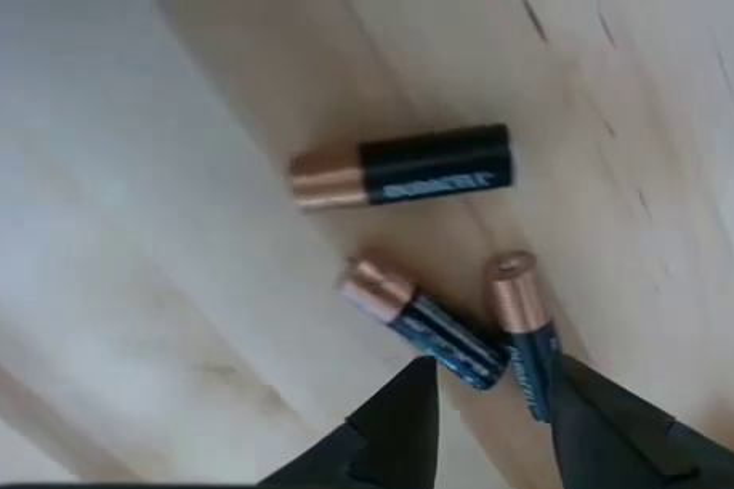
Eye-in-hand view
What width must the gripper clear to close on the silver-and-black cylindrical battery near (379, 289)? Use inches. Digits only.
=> 0.4
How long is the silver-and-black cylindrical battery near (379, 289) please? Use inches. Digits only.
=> 1.9
